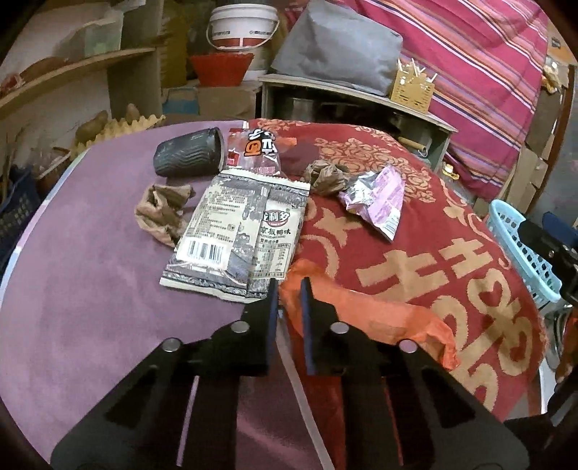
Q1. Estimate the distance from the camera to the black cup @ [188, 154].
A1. 22.1 cm

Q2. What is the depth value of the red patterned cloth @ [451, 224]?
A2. 24.4 cm

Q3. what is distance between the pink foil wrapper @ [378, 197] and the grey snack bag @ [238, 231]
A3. 13.7 cm

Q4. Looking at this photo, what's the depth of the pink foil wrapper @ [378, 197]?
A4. 20.8 cm

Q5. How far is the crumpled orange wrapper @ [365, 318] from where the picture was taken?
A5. 12.4 cm

